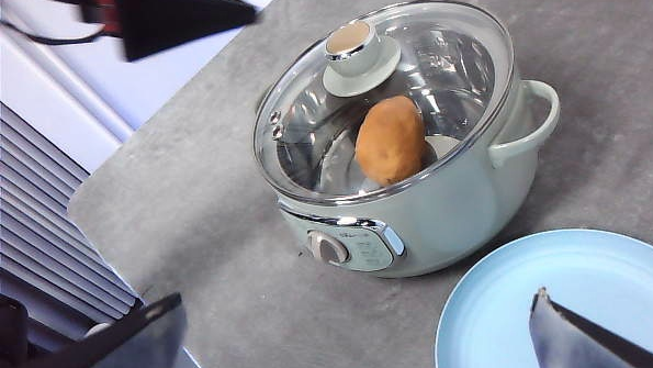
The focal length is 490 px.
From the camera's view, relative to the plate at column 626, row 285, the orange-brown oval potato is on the left.
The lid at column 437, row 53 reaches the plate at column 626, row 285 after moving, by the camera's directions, 13.0 cm to the right, 20.8 cm down and 9.3 cm back.
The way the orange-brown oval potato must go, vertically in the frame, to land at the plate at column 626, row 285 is down.
